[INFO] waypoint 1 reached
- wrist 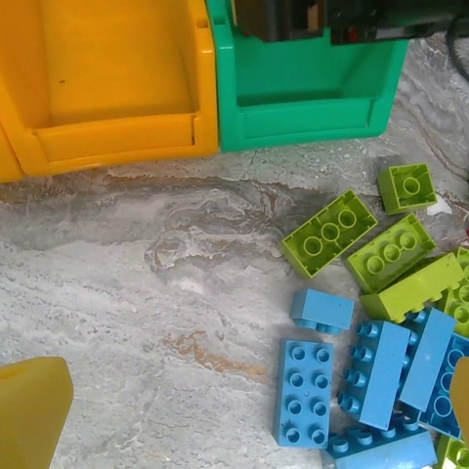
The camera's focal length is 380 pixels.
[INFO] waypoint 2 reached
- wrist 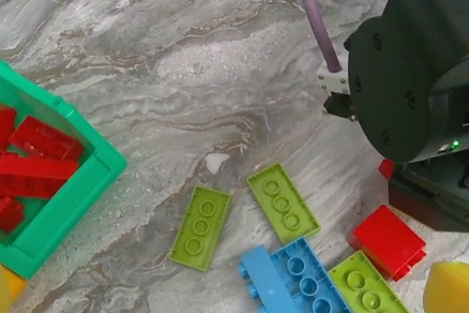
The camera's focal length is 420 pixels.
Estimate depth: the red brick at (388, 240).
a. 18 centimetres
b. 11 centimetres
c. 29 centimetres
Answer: c
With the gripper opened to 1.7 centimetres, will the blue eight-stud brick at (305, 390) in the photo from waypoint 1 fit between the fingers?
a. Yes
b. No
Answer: b
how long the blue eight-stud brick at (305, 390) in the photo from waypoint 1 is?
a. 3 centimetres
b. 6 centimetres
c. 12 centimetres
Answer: b
